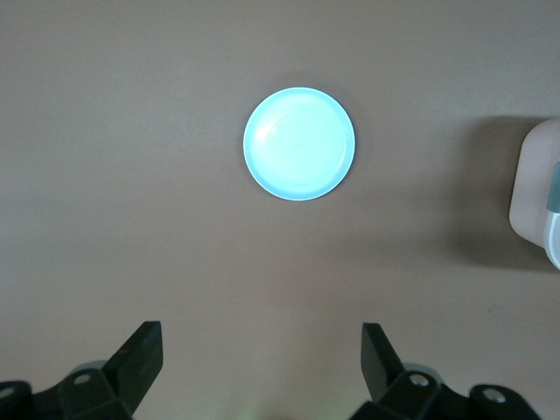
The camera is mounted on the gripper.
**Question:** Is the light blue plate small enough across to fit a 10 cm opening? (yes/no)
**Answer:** no

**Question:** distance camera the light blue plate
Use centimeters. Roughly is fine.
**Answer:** approx. 57 cm

